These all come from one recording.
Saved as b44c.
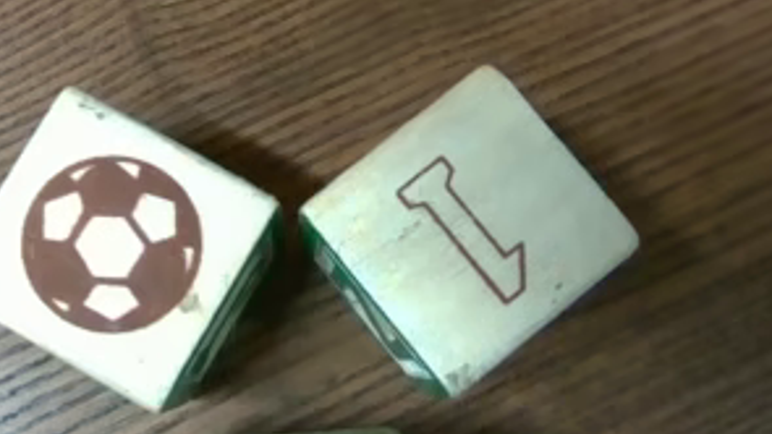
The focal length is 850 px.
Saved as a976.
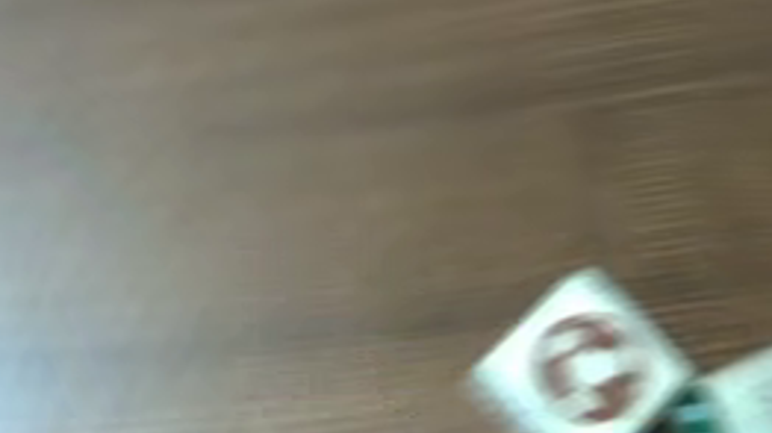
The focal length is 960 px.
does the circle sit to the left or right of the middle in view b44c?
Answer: left
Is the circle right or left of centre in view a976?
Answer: right
